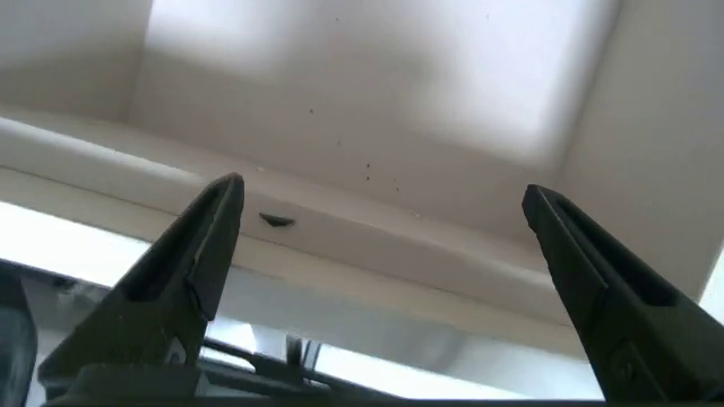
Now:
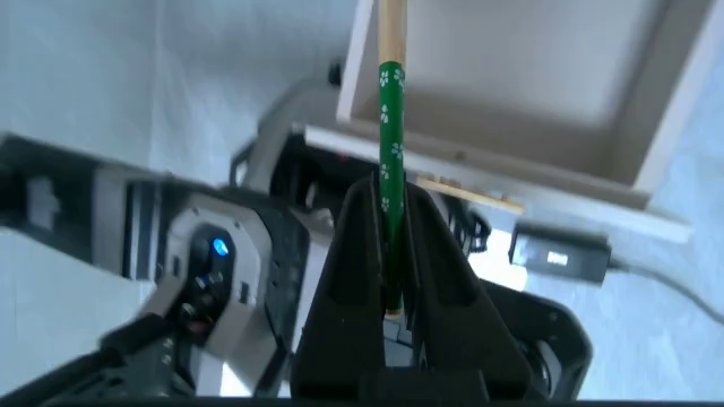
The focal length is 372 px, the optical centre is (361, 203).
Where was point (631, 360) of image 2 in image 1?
out of view
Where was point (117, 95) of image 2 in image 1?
out of view
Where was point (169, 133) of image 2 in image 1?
out of view
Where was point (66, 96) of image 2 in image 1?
out of view
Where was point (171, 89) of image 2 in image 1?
out of view
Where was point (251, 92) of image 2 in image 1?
out of view
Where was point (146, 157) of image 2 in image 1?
out of view
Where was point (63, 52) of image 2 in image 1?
out of view
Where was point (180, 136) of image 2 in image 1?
out of view
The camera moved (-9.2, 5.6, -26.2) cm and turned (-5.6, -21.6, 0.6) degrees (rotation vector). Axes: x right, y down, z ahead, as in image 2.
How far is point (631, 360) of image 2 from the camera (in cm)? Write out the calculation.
Same point in image 1: out of view, so can't triangulate
Depth by eye ≈ 84.2 cm
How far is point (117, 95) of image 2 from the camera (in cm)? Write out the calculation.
Same point in image 1: out of view, so can't triangulate
Depth by eye ≈ 106.5 cm
